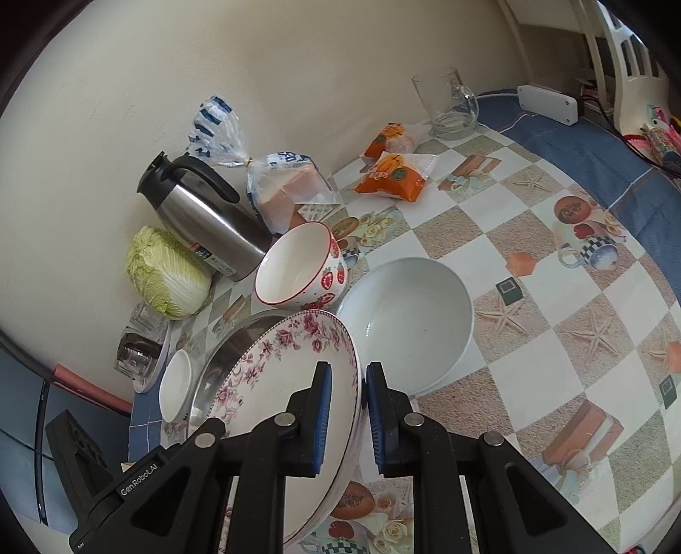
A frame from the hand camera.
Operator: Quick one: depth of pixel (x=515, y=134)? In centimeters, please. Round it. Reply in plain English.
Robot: In this image, the depth of pixel (x=515, y=134) is roughly 28cm.
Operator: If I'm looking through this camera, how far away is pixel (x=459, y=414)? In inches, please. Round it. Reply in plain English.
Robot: Relative to the camera, pixel (x=459, y=414) sits at a depth of 7in.
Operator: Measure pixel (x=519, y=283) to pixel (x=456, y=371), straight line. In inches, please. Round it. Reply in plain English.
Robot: Taking depth into account, pixel (x=519, y=283) and pixel (x=456, y=371) are 4in apart.
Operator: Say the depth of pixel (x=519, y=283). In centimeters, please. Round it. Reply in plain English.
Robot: The depth of pixel (x=519, y=283) is 20cm.
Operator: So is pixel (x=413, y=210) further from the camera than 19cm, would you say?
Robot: yes
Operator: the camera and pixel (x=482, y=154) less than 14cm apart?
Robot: no
